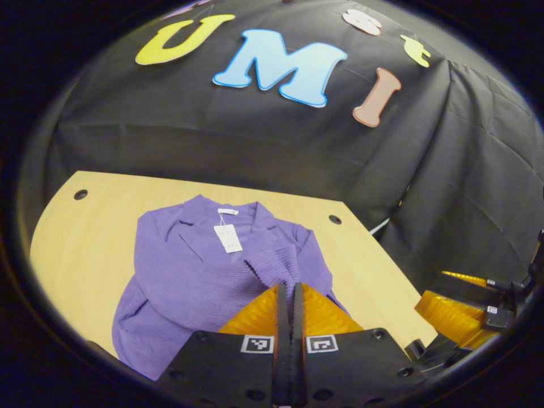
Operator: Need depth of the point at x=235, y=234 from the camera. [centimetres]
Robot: Looks like 45.4 centimetres.
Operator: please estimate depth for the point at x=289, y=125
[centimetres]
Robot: Depth: 58.3 centimetres.
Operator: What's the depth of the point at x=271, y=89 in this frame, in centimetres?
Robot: Close to 48.3 centimetres.
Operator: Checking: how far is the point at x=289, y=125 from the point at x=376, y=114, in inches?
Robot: approx 15.4 inches
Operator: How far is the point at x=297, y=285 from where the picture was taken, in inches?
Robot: Approximately 5.3 inches.
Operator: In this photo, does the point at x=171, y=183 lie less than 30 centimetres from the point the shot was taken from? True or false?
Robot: false
